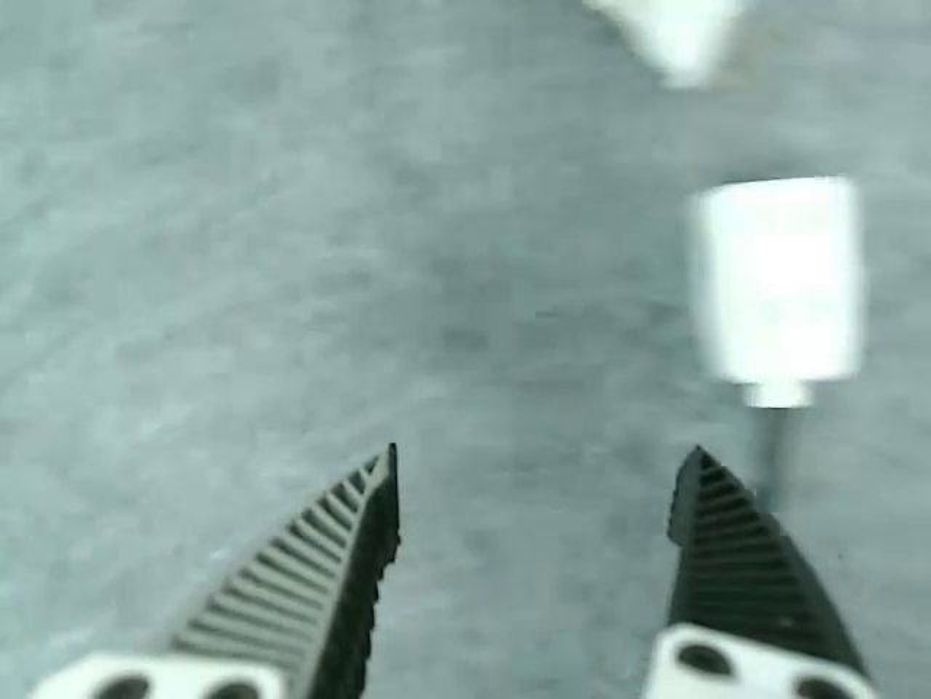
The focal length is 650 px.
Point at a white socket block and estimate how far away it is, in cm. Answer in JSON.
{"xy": [777, 251], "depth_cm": 15.9}
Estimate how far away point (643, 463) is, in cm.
17.9
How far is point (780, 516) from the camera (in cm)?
17.9
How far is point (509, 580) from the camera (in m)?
0.177
